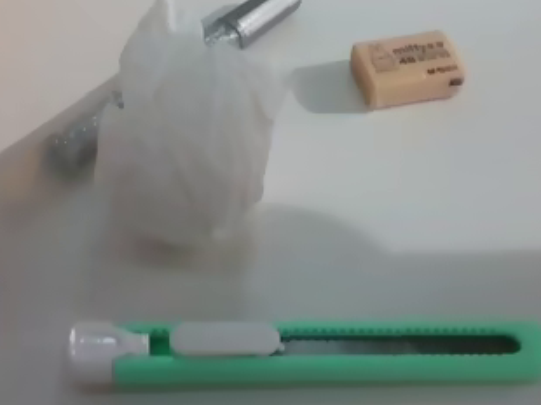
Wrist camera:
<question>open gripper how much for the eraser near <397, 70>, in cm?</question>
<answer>roughly 2.2 cm</answer>
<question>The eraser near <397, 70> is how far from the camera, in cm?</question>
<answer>Roughly 34.7 cm from the viewpoint.</answer>
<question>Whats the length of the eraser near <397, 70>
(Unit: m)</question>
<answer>Maybe 0.034 m.</answer>
